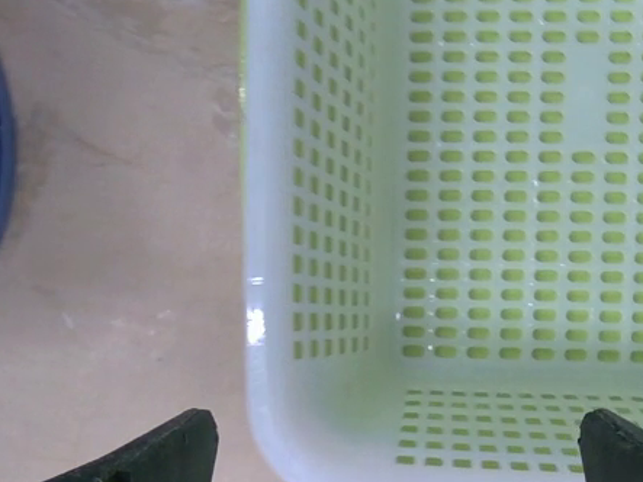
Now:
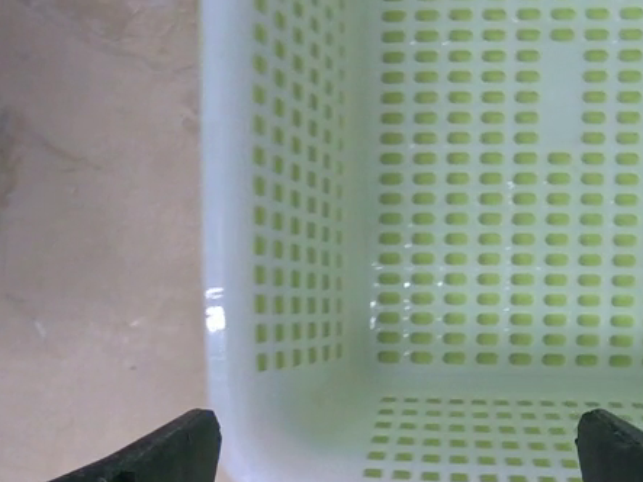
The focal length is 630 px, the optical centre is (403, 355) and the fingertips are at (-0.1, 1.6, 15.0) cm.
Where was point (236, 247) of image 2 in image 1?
[276, 236]
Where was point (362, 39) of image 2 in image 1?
[390, 39]
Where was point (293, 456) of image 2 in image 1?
[329, 442]
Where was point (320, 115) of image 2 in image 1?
[352, 111]
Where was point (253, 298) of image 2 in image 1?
[291, 287]
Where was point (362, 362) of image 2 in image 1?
[387, 355]
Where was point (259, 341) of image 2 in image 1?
[295, 330]
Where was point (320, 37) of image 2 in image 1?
[353, 35]
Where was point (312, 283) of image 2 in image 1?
[343, 276]
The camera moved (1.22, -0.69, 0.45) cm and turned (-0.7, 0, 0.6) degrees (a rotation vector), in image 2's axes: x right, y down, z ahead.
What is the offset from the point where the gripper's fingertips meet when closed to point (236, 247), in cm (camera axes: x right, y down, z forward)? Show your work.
In image 1: (276, 236)
Lens distortion: small
Without the rotation = (276, 236) rotated by (0.7, 0, -0.6) degrees = (274, 229)
Shift in x = 274 - 236 = 38 px
Pixels from centre = 274 - 403 = -129 px
Depth = (focal length · move right - pixels from centre · move ahead) / shift = (630 · 1.22 - (-129) · 0.45) / 38 = (768.6 - (-58.05)) / 38 = 826.65 / 38 = 21.8 cm
Right of the camera = (x - centre x) · depth / focal length = (236 - 403) · 21.8 / 630 = -5.8 cm
Down from the camera = (y - centre y) · depth / focal length = (247 - 355) · 21.8 / 630 = -3.7 cm
Offset = (right, down, depth) - fingertips = (-5.8, -3.7, 21.8) - (-0.1, 1.6, 15.0) = (-5.7, -5.3, 6.8) cm
Is that point where the fingertips would close? no
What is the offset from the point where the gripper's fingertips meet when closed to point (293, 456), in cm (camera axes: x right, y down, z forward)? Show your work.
In image 1: (329, 442)
Lens distortion: small
Without the rotation = (329, 442) rotated by (0.7, 0, -0.6) degrees = (330, 435)
Shift in x = 330 - 293 = 37 px
Pixels from centre = 330 - 403 = -73 px
Depth = (focal length · move right - pixels from centre · move ahead) / shift = (630 · 1.22 - (-73) · 0.45) / 37 = (768.6 - (-32.85)) / 37 = 801.45 / 37 = 21.7 cm
Right of the camera = (x - centre x) · depth / focal length = (293 - 403) · 21.7 / 630 = -3.8 cm
Down from the camera = (y - centre y) · depth / focal length = (456 - 355) · 21.7 / 630 = 3.5 cm
Offset = (right, down, depth) - fingertips = (-3.8, 3.5, 21.7) - (-0.1, 1.6, 15.0) = (-3.7, 1.9, 6.7) cm
Is that point where the fingertips would close? no
